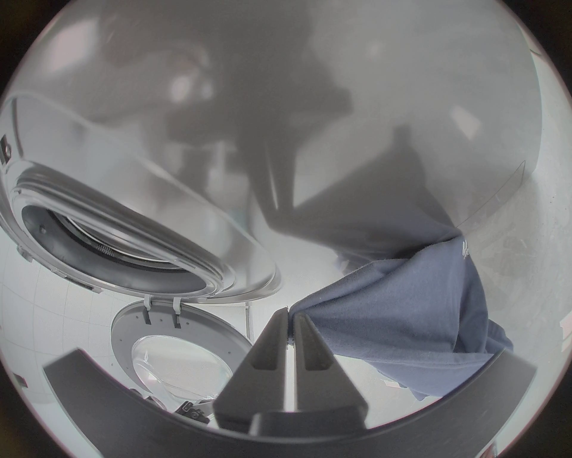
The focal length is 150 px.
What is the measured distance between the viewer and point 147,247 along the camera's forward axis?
0.260 ft

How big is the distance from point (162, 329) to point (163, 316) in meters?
0.039

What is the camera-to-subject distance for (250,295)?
0.249m

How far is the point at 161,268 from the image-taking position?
27.6cm

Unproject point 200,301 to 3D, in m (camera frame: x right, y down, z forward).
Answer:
(-0.198, 0.167, 0.311)

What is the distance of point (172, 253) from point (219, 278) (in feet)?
0.229

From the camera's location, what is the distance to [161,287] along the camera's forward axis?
0.822ft

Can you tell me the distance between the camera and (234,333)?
321 millimetres

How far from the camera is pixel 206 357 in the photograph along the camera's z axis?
291 millimetres

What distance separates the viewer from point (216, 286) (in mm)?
182

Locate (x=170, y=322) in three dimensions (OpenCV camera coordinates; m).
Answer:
(-0.261, 0.210, 0.264)

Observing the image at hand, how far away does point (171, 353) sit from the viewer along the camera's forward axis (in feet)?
0.857

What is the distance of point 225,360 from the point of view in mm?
302

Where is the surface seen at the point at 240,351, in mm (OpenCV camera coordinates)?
(-114, 303, 314)

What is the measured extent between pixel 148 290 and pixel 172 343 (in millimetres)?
151
